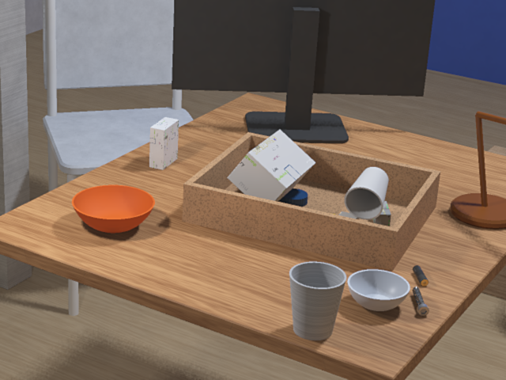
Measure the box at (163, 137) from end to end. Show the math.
True span ≈ 10.7 cm
Edges: (163, 169), (164, 117)
Span in pixels = sqrt((164 - 163)^2 + (169 - 117)^2) = 52 px
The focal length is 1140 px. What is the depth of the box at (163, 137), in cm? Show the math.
Depth = focal length * true span / span in pixels = 1140 * 10.7 / 52 = 234.6 cm
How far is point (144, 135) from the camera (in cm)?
326.9
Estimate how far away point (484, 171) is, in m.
2.169
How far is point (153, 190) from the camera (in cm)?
220.4
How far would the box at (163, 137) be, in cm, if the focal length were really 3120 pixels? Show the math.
Depth = focal length * true span / span in pixels = 3120 * 10.7 / 52 = 642.0 cm
